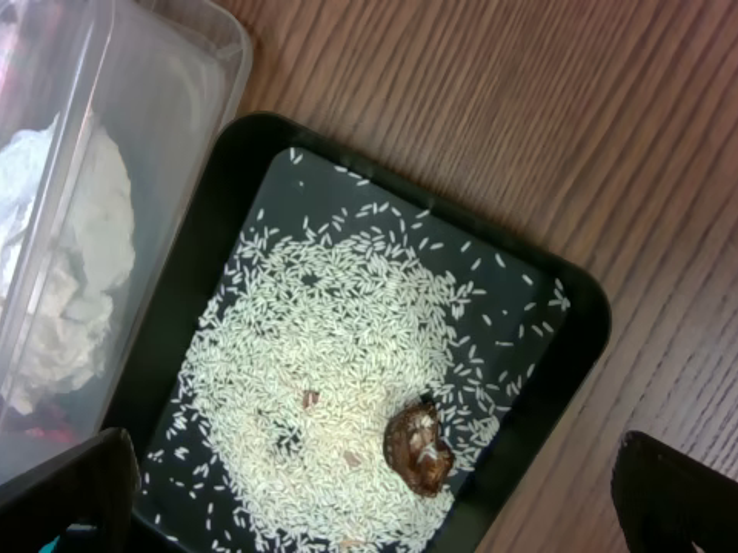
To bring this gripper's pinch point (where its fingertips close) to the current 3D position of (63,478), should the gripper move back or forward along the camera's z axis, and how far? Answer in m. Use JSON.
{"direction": "back", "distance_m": 0.021}

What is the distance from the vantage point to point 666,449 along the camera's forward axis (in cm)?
8.3

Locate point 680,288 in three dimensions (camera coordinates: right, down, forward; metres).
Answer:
(0.141, 0.005, 0.223)

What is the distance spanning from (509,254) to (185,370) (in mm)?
192

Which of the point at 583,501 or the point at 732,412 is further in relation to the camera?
the point at 583,501

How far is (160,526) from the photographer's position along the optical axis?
1.007ft

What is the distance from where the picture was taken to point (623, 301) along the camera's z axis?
0.752ft

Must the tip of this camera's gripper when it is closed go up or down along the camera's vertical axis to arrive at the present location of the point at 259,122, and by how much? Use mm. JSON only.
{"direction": "up", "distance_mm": 104}

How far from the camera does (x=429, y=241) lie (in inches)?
9.70

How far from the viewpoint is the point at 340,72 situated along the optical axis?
247 mm

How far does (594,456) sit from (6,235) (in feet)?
1.11

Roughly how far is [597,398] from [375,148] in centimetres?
16.2

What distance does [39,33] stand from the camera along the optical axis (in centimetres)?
28.2

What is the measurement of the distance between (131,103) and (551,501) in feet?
0.99

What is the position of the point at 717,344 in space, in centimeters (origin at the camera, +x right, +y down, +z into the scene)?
(15.7, 3.1, 22.2)

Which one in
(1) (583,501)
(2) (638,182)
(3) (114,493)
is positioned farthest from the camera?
(1) (583,501)

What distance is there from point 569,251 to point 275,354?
15.9 centimetres

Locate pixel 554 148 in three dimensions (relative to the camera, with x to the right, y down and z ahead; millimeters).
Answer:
(85, -59, 228)

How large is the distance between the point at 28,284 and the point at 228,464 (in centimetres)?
14.8

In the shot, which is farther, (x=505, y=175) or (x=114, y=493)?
(x=505, y=175)

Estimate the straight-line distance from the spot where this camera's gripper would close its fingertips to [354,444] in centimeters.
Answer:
18.1

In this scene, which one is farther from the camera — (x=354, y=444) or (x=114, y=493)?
(x=354, y=444)

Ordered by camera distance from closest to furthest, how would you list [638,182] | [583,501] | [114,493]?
[114,493] < [638,182] < [583,501]

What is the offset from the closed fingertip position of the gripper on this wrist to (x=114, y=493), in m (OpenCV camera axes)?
(-0.046, 0.004, -0.007)

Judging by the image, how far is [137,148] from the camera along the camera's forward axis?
0.27 metres

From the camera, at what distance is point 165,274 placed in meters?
0.25

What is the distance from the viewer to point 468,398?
0.25 m
